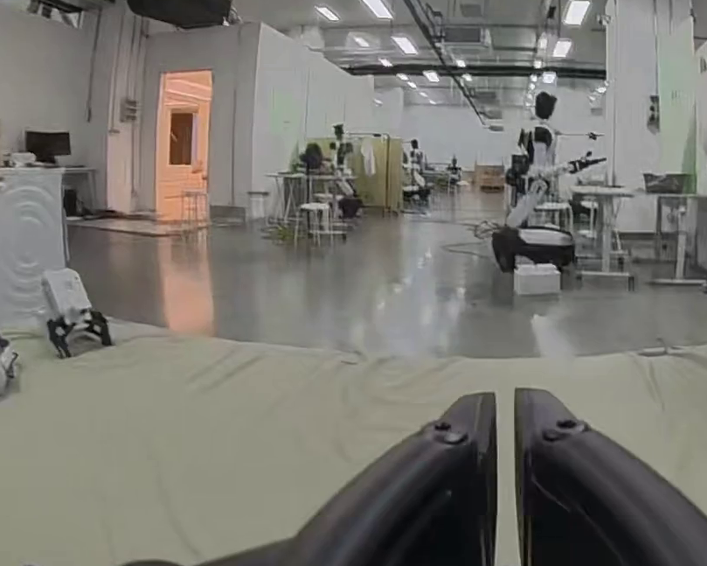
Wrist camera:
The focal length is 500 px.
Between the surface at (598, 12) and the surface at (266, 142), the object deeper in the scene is the surface at (266, 142).
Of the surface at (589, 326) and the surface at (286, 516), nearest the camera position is the surface at (286, 516).
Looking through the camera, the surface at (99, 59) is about 688 cm away.
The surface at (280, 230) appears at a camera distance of 621 cm.
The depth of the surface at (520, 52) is 677 cm.
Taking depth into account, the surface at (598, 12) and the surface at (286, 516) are 732 cm apart.
